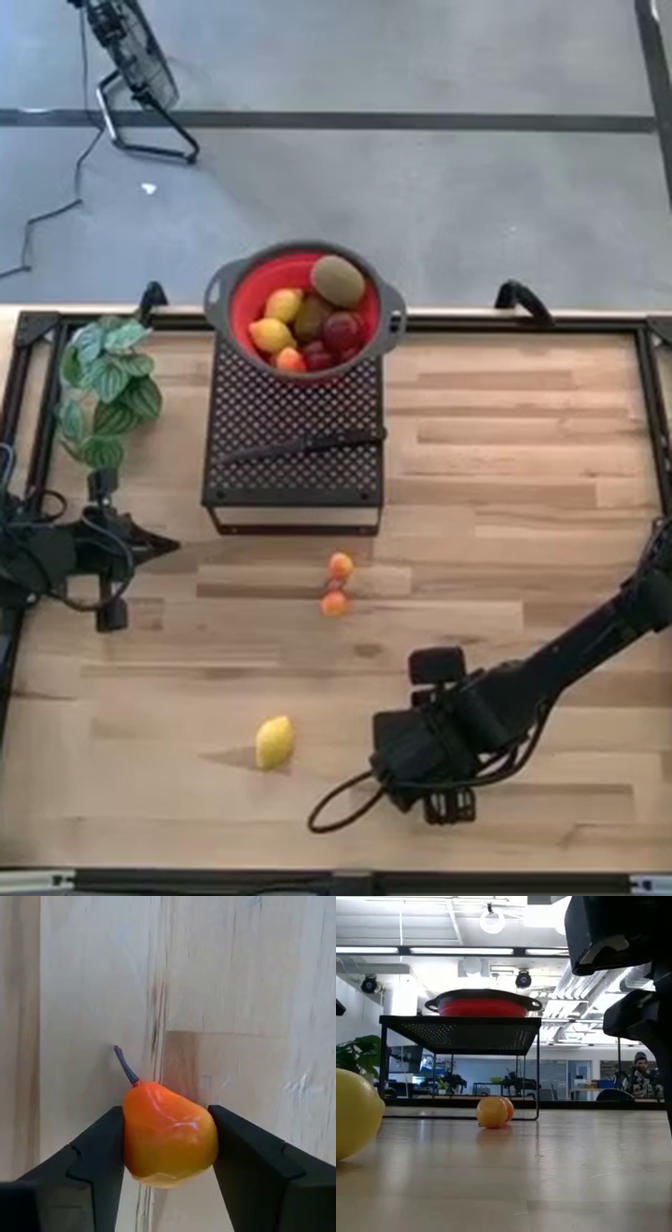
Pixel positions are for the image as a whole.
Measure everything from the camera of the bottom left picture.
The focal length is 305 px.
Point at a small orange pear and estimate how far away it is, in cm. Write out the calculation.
Position in the image: (168, 1141)
Edge pixels: (124, 1118), (206, 1110)
Apparent size = √((206 - 124)² + (1118 - 1110)²) = 82 px
Physical size ≈ 2.5 cm
Depth = focal length × physical size / apparent size = 305 × 2.5 / 82 = 9.3 cm
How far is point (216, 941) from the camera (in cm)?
10.1
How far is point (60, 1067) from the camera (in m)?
0.107
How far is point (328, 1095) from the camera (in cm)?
10.9
